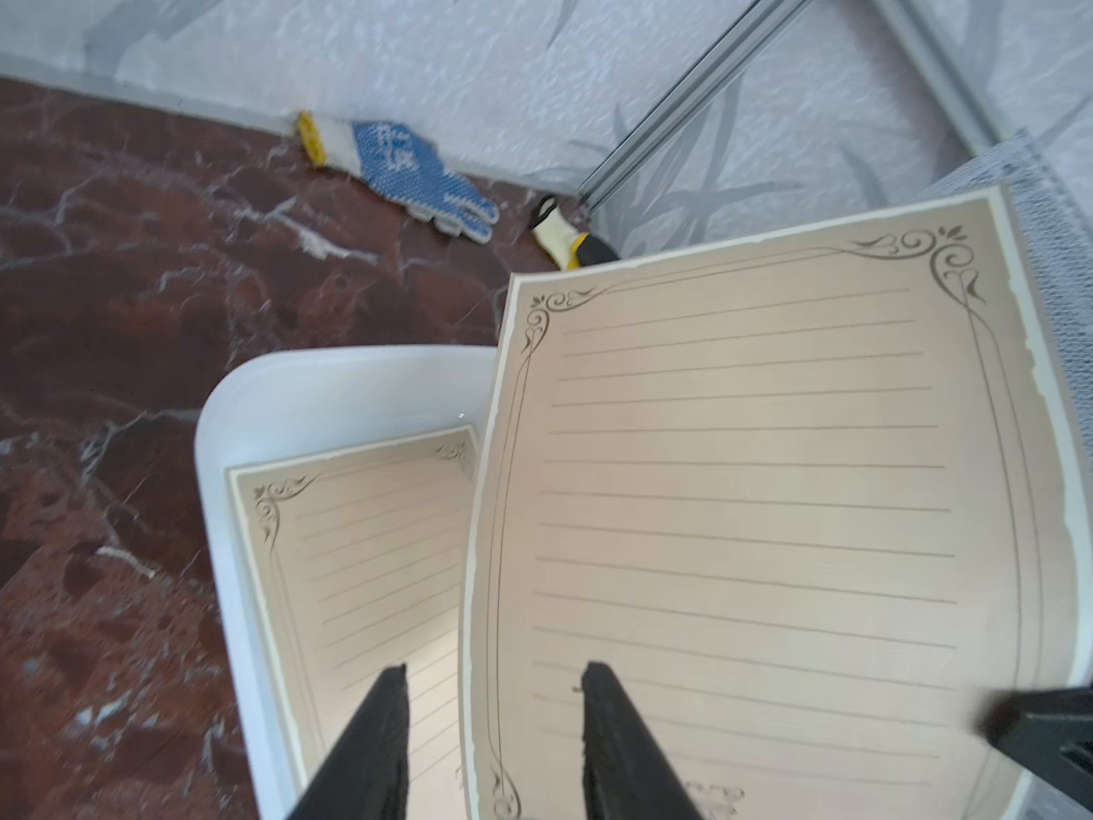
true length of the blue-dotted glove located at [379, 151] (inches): 8.3
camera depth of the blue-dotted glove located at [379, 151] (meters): 0.444
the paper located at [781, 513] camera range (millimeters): 163
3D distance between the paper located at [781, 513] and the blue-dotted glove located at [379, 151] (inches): 17.2
